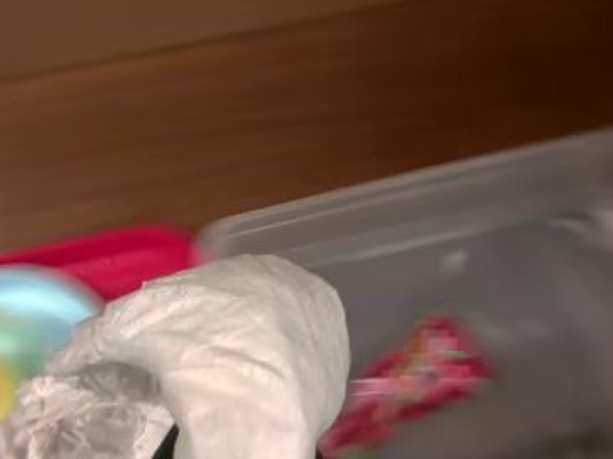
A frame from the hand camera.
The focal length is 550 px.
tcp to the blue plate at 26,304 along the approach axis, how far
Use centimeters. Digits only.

24.6

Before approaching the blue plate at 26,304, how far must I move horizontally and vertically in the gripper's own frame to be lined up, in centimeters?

left by 14.6; down by 13.8

